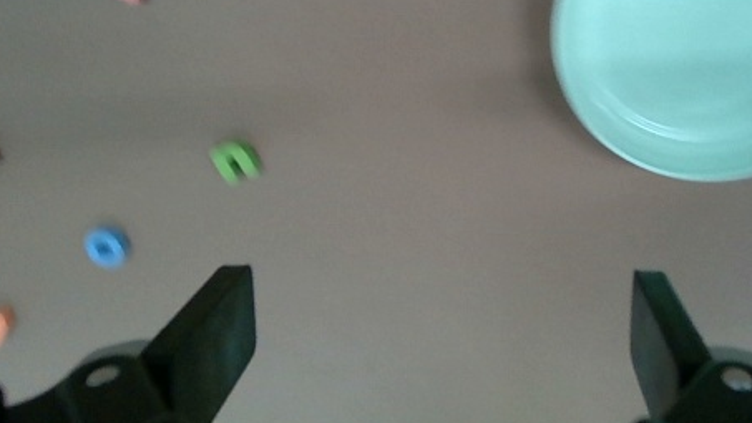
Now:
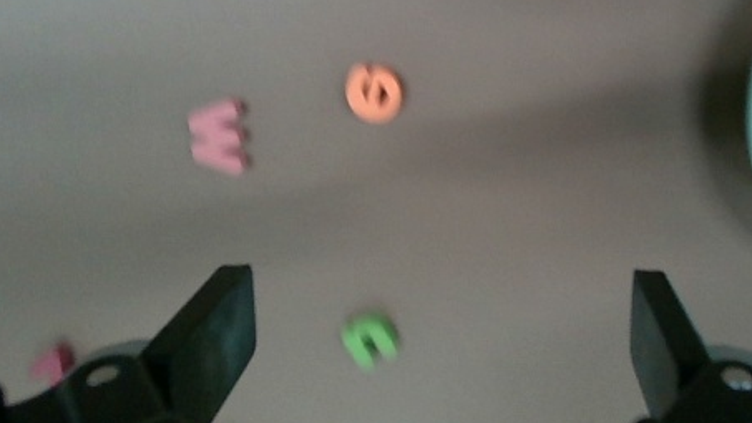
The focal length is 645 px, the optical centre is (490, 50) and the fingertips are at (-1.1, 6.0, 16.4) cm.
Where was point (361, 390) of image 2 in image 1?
[227, 200]
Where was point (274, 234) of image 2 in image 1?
[162, 62]
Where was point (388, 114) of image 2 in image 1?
out of view
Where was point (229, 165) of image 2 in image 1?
out of view
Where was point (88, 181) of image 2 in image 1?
out of view
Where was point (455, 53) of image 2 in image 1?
out of view
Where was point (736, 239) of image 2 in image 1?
[545, 123]
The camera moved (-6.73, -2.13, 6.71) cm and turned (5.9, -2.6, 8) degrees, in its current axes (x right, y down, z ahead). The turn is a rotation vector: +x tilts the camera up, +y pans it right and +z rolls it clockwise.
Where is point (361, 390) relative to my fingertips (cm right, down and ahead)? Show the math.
In image 1: (227, 200)
Lens distortion: small
With the camera's turn undone = (227, 200) rotated by (-5.9, 2.6, -8) degrees = (281, 303)
Shift in y = 303 - 390 = -87 px
Pixels from centre = 303 - 50 = 253 px
Depth = (focal length * move down - pixels from centre * move ahead) / shift = (645 * (-2.13) - 253 * 6.71) / (-87) = (-1373.85 - 1697.63) / (-87) = -3071.48 / (-87) = 35.3 cm
Right of the camera ~ -7.2 cm
Down from the camera ~ 18.8 cm
Offset = (right, down, depth) - fingertips = (-7.2, 18.8, 35.3) - (-1.1, 6.0, 16.4) = (-6.1, 12.8, 18.9) cm
Between the fingers? no
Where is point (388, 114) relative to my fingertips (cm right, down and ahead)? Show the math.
In image 1: out of view, so can't triangulate
Estimated depth ~ 31.4 cm
Right of the camera = (x - centre x) * depth / focal length = (388 - 490) * 31.4 / 645 = -5.0 cm
Down from the camera = (y - centre y) * depth / focal length = (114 - 50) * 31.4 / 645 = 3.1 cm
Offset = (right, down, depth) - fingertips = (-5.0, 3.1, 31.4) - (-1.1, 6.0, 16.4) = (-3.9, -2.9, 15.0) cm
Between the fingers? no
